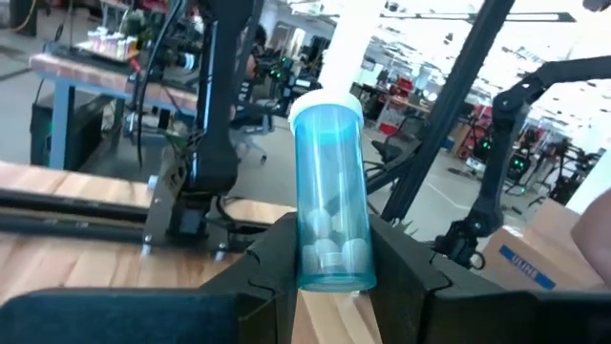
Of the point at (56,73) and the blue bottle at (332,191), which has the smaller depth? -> blue bottle at (332,191)
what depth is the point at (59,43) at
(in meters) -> 1.3
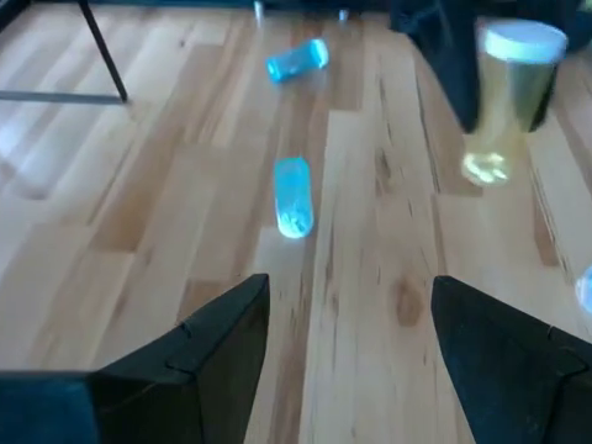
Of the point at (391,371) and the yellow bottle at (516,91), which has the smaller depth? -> yellow bottle at (516,91)
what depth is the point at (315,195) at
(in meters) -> 0.3
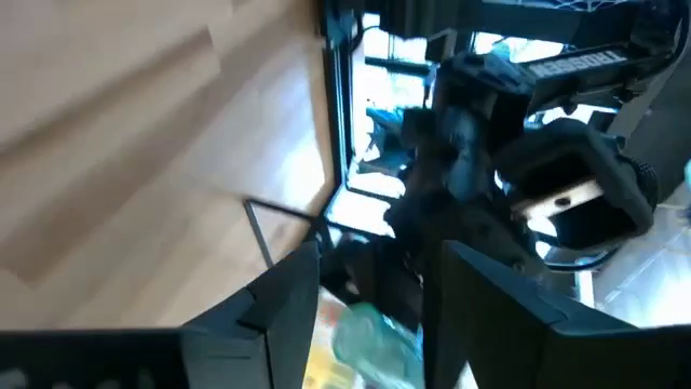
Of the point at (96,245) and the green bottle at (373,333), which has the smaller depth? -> green bottle at (373,333)
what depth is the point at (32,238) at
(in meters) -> 0.2
